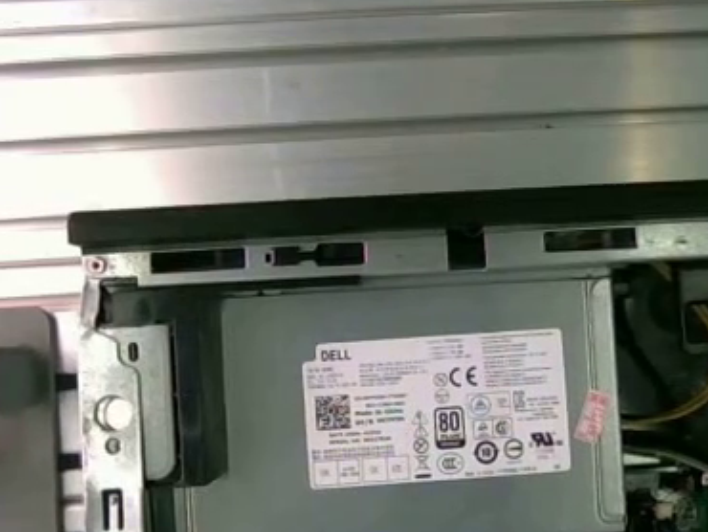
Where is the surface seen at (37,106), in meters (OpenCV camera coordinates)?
(-0.161, -0.081, 0.398)

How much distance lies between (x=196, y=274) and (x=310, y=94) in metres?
0.20

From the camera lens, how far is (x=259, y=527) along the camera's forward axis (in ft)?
0.72

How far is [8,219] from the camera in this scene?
1.286 ft

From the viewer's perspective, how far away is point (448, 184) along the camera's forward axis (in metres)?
0.39

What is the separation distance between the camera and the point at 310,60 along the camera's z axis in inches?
15.64

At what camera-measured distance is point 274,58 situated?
1.305ft

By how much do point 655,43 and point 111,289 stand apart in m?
0.31

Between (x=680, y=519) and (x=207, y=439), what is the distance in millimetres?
250

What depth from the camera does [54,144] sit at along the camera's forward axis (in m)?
0.40

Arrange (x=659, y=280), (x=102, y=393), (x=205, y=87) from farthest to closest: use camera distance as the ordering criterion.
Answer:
1. (x=205, y=87)
2. (x=659, y=280)
3. (x=102, y=393)

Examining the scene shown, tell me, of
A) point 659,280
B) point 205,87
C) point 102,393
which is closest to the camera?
point 102,393

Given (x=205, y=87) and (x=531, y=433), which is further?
(x=205, y=87)

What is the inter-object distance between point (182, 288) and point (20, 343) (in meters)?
0.20

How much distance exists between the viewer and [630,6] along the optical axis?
15.63 inches

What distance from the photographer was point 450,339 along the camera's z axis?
22.3 centimetres

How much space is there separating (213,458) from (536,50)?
27.9cm

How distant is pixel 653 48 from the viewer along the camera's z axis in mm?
395

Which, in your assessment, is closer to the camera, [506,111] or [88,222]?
[88,222]

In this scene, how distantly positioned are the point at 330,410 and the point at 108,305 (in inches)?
2.75

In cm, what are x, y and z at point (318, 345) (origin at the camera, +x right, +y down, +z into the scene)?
(-1.0, 2.4, 22.3)

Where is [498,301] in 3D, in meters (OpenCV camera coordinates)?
(0.043, 0.011, 0.223)
